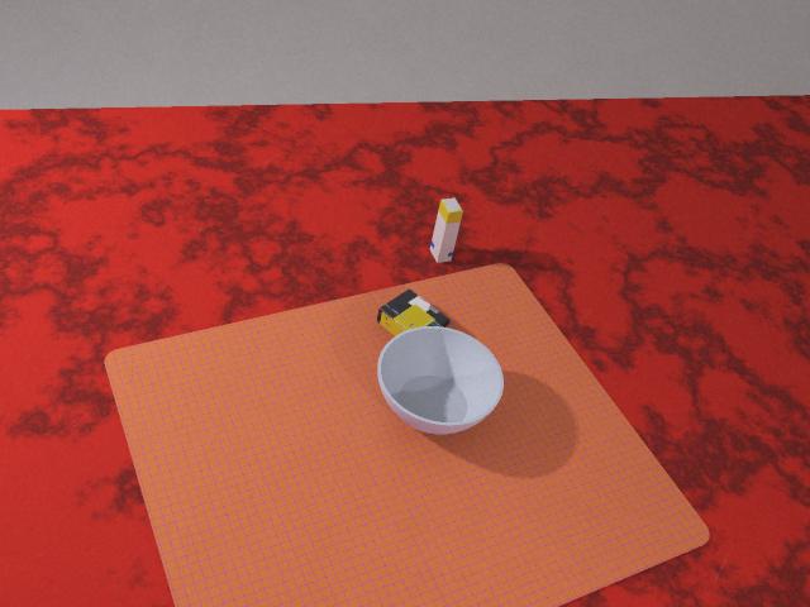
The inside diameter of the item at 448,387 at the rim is 12 centimeters.
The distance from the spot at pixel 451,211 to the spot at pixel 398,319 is 15 centimeters.
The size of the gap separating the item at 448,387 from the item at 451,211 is 15 centimeters.
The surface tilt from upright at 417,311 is 90°.
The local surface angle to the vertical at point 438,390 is 90°.
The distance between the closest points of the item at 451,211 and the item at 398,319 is 8 centimeters.
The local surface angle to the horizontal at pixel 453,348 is 66°.
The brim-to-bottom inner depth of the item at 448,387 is 5 centimeters.
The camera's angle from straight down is 45°.
